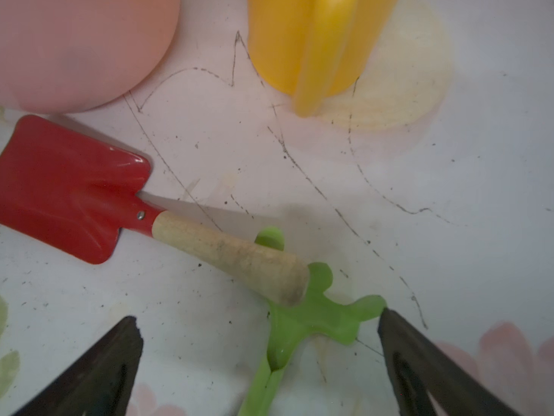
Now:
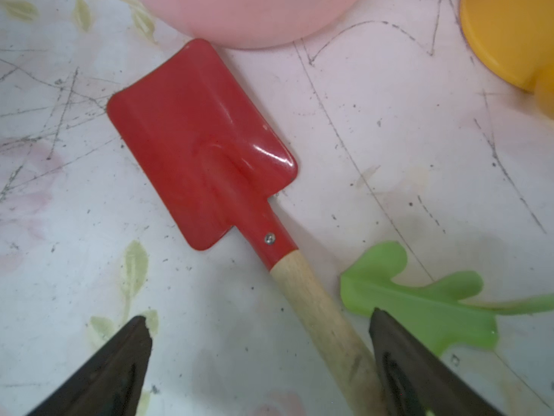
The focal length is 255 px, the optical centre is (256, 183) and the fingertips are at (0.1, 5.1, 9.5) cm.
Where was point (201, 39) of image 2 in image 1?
[30, 115]
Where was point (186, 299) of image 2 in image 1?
[44, 332]
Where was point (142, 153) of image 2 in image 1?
[3, 215]
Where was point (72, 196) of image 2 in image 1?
out of view
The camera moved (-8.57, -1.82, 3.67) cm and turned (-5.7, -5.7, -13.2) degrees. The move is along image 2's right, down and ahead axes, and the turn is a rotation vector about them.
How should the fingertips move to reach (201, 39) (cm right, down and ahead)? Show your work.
Match in image 1: (30, 115)
Lens distortion: small
Without the rotation = (30, 115) rotated by (5.7, 5.7, 13.2) degrees = (87, 48)
Disparity in x = 87 - 201 = -114 px
Pixels from centre = 87 - 256 = -169 px
Depth = (focal length × move right - pixels from centre × move ahead) / disparity = (255 × (-8.57) - (-169) × 3.67) / (-114) = (-2185.35 - (-620.23)) / (-114) = -1565.12 / (-114) = 13.7 cm
Right of the camera ≈ -3.0 cm
Down from the camera ≈ -7.2 cm
From the fingertips = (right, down, depth) - fingertips = (-3.0, -7.2, 13.7) - (0.1, 5.1, 9.5) = (-3.1, -12.3, 4.2) cm
Between the fingers? no
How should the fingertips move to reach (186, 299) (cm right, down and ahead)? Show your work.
Match in image 1: (44, 332)
Lens distortion: small
Without the rotation = (44, 332) rotated by (5.7, 5.7, 13.2) degrees = (69, 248)
Disparity in x = 69 - 186 = -117 px
Pixels from centre = 69 - 256 = -187 px
Depth = (focal length × move right - pixels from centre × move ahead) / disparity = (255 × (-8.57) - (-187) × 3.67) / (-117) = (-2185.35 - (-686.29)) / (-117) = -1499.06 / (-117) = 12.8 cm
Right of the camera ≈ -3.5 cm
Down from the camera ≈ 5.4 cm
From the fingertips = (right, down, depth) - fingertips = (-3.5, 5.4, 12.8) - (0.1, 5.1, 9.5) = (-3.6, 0.3, 3.3) cm
Between the fingers? no
